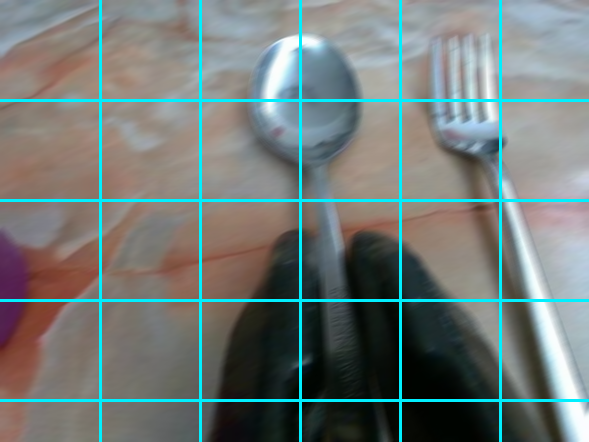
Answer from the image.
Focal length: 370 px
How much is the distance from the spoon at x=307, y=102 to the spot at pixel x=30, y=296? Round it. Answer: 11 centimeters
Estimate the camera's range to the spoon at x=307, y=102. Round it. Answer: About 14 centimeters.
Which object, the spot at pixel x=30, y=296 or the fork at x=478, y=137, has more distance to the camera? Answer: I'd go with the fork at x=478, y=137.
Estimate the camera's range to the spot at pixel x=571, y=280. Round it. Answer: Maybe 10 centimeters.
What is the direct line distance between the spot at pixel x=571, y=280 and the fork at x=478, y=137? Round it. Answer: approx 6 centimeters
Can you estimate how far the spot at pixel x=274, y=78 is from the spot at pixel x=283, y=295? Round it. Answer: About 10 centimeters.
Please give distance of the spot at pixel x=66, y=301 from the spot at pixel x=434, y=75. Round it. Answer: 16 centimeters or so.
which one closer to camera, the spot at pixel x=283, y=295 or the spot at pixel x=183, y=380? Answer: The spot at pixel x=283, y=295 is closer.
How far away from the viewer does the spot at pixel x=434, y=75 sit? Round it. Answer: The depth is 16 centimeters.
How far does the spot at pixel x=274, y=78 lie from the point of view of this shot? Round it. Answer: Approximately 14 centimeters.
